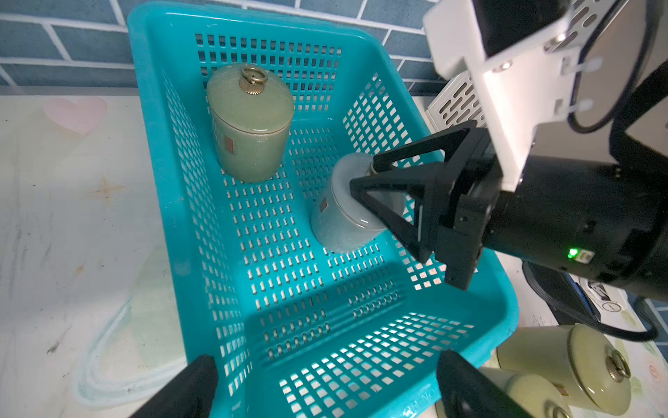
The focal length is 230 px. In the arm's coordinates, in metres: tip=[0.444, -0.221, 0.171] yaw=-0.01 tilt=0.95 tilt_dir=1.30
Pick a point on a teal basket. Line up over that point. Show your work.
Teal basket: at (325, 331)
Where the gripper would land: (273, 346)
Gap right in the picture: about 0.056 m
Gap up in the picture: about 0.013 m
Picture right, in the arm's axes = (cos(yaw), sin(yaw)) = (cos(-0.01), sin(-0.01)) = (1.000, -0.010)
Picture up, in the arm's axes = (-sin(yaw), cos(yaw)) = (0.010, 1.000)
Move = gap right * picture right + gap up * picture up = 0.056 * (1.000, -0.010) + 0.013 * (0.010, 1.000) = (0.056, 0.012) m
Goal = tip + move = (0.444, -0.221) + (0.056, 0.012) = (0.500, -0.209) m
Length of the move = sqrt(0.056^2 + 0.012^2) = 0.057 m
Lined up before the move (within 0.02 m)? 0.057 >= 0.02, so no
